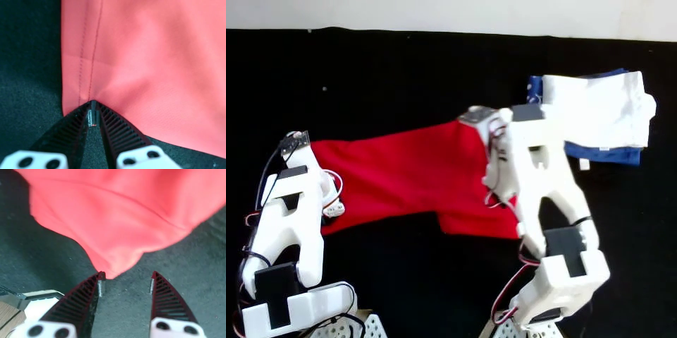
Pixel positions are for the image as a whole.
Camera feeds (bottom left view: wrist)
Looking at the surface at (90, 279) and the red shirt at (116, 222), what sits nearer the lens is the surface at (90, 279).
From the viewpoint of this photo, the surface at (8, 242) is 19.3 cm away.
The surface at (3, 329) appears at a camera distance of 27.7 cm.
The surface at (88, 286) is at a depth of 11.1 cm.
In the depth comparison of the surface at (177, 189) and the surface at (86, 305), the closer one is the surface at (86, 305).
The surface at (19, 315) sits 29.2 cm from the camera.
